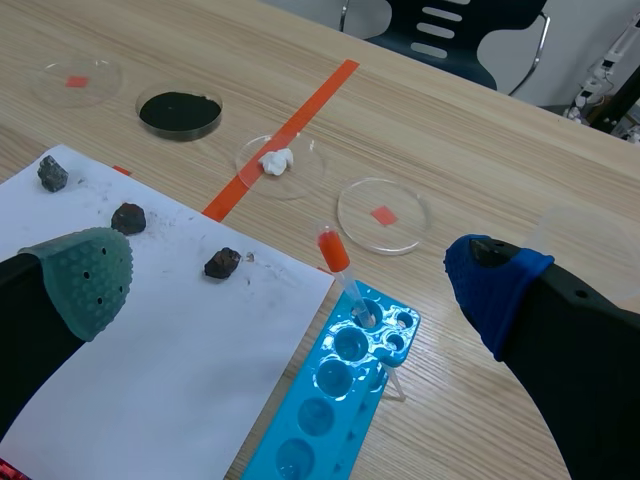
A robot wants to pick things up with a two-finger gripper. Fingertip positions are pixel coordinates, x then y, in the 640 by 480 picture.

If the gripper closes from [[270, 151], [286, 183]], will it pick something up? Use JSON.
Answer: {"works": true}

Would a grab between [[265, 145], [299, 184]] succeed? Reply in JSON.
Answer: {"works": true}

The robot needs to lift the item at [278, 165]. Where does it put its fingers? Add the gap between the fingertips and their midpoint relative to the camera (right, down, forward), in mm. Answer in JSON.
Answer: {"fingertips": [[253, 162], [298, 167]], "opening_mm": 45, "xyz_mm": [-50, -73, 392]}

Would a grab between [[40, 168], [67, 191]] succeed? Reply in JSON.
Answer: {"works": true}

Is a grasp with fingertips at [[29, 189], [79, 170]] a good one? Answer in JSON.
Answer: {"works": true}

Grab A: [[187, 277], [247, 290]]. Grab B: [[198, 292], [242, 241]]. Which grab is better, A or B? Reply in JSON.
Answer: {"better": "B", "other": "slips"}

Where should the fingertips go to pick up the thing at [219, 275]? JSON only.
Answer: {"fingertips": [[209, 252], [240, 284]]}

